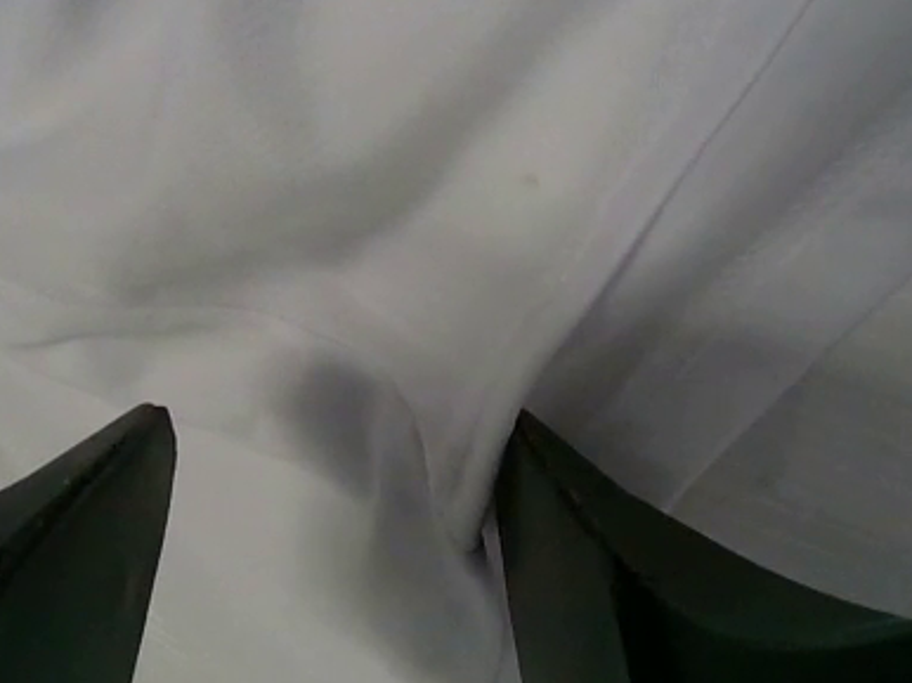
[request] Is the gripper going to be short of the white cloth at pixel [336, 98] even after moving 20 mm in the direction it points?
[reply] yes
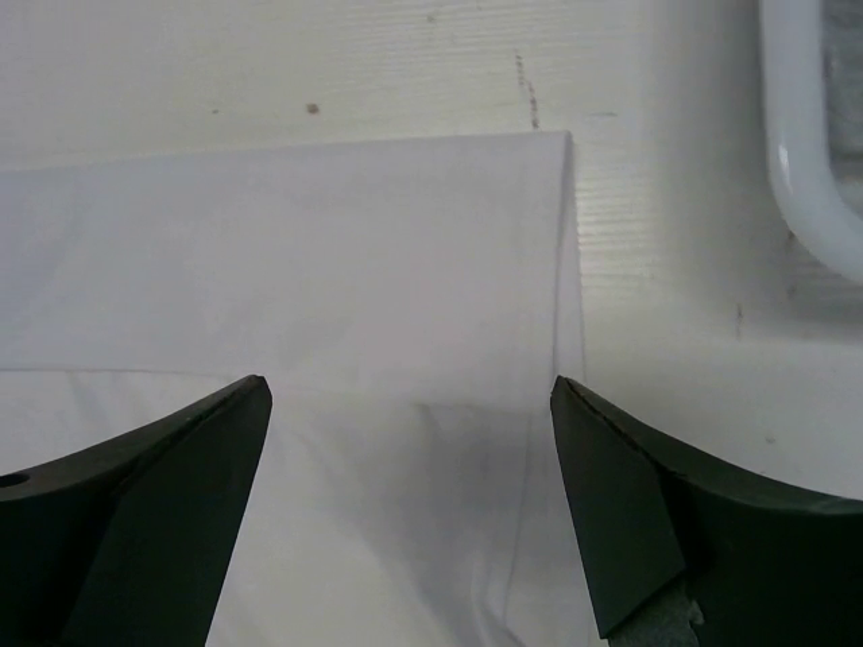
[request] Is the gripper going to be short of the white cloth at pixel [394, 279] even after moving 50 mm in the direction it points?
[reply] yes
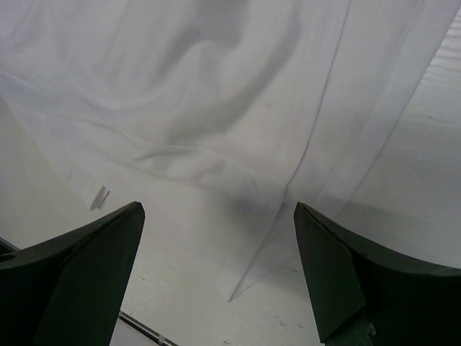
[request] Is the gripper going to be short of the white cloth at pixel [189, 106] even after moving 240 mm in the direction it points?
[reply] no
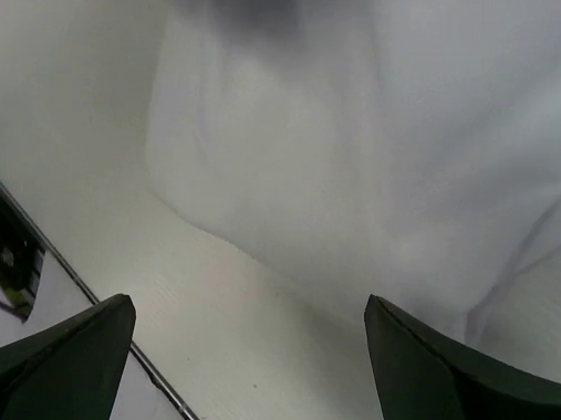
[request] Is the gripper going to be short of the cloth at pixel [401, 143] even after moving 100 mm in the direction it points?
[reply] no
